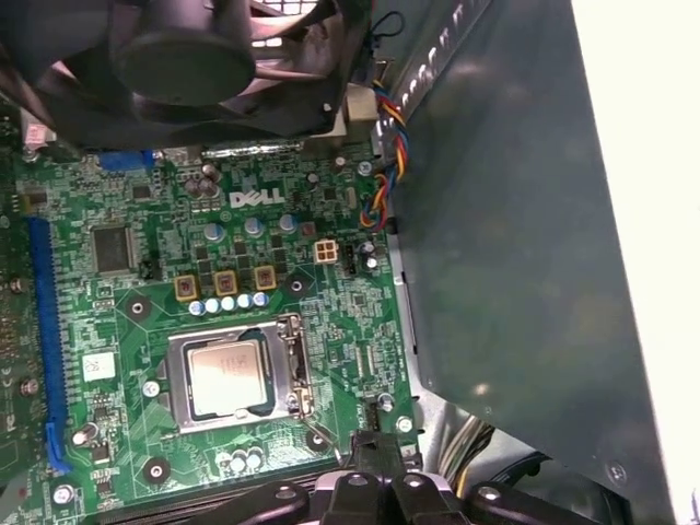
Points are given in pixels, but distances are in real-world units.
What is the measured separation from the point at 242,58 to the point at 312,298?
12.4 centimetres

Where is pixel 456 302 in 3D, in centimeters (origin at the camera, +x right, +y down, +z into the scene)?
(4.2, 1.4, 17.3)

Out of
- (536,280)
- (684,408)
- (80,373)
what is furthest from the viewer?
(80,373)

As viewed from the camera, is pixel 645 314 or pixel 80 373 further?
pixel 80 373

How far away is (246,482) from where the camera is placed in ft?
0.665

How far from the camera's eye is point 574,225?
9.9cm

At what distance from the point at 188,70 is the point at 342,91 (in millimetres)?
47

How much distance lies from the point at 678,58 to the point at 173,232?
7.74 inches

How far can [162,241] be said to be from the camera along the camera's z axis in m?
0.207

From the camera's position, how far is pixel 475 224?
14.7 cm

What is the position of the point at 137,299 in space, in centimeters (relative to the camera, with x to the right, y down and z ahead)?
(-10.0, 1.5, 20.3)

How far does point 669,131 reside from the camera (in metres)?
0.090

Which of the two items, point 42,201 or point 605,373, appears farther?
point 42,201

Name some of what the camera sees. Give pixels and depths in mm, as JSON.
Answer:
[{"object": "cpu", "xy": [225, 377], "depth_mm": 200}, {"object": "black fan", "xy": [186, 56], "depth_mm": 110}]

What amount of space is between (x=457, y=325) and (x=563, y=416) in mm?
65

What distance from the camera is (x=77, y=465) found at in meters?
0.191

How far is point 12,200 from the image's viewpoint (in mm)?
178

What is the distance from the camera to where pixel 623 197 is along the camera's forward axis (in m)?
0.087
